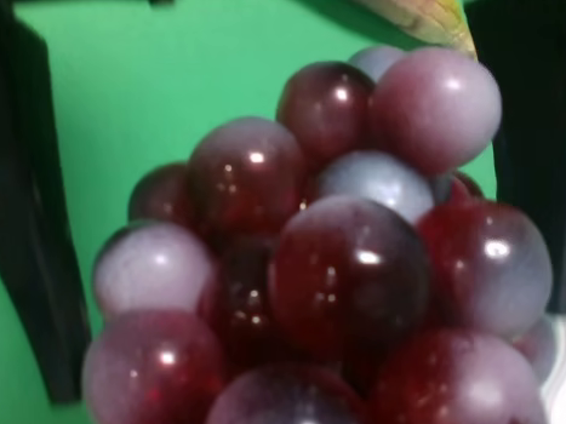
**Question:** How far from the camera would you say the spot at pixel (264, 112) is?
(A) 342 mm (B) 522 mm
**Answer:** (A)

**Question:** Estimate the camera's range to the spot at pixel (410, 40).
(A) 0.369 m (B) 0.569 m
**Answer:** (A)

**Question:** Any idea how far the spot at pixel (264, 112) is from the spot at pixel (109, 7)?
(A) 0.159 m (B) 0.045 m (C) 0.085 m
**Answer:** (C)

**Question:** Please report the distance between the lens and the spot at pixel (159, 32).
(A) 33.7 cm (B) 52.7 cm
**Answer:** (A)

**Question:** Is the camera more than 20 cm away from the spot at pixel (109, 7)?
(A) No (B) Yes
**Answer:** (B)

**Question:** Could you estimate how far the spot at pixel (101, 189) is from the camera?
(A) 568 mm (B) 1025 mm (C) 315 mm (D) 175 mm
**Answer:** (C)

